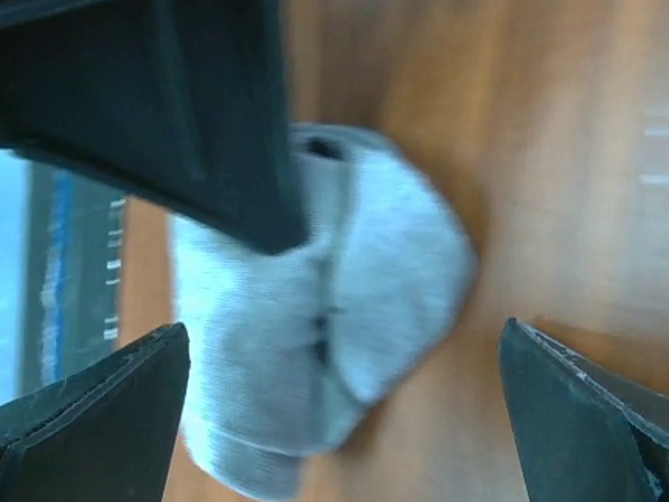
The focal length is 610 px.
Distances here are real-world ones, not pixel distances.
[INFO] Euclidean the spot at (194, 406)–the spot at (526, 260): 93 millimeters.
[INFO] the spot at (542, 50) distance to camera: 146 millimeters.
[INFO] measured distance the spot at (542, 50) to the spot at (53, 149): 113 millimeters.
